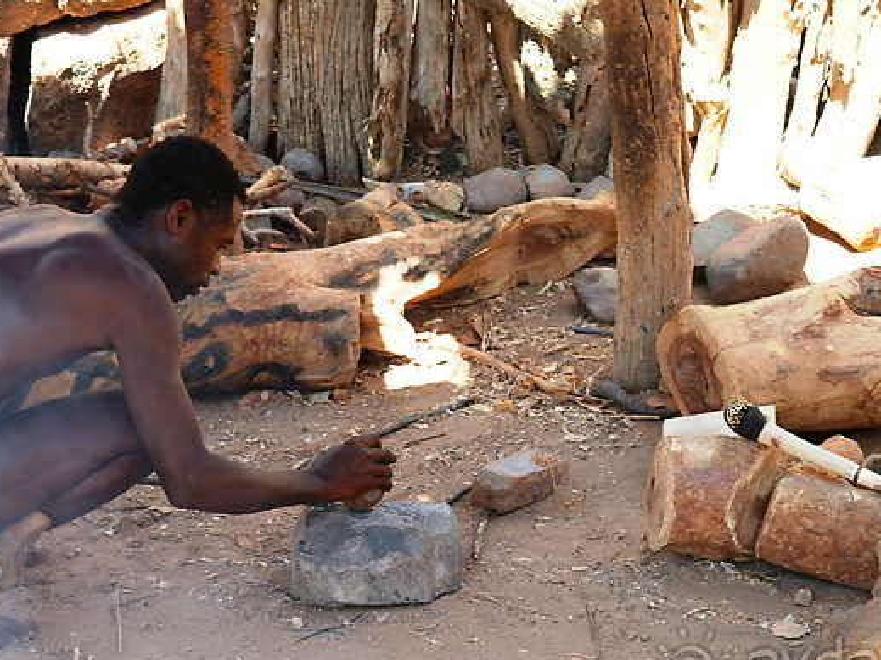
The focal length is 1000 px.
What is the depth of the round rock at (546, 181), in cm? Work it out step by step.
Opposite edges: (525, 182), (572, 182)
Physical size ≈ 34.3 cm
Size in pixels = 572 − 525 = 47 px
Distance from the camera = focal length × physical size ÷ size in pixels = 1000 × 34.3 ÷ 47 = 729.8 cm
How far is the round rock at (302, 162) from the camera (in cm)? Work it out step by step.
Opposite edges: (285, 153), (322, 180)
Physical size ≈ 37.5 cm
Size in pixels = √((322 − 285)² + (180 − 153)²) = 46 px
Distance from the camera = focal length × physical size ÷ size in pixels = 1000 × 37.5 ÷ 46 = 815.2 cm
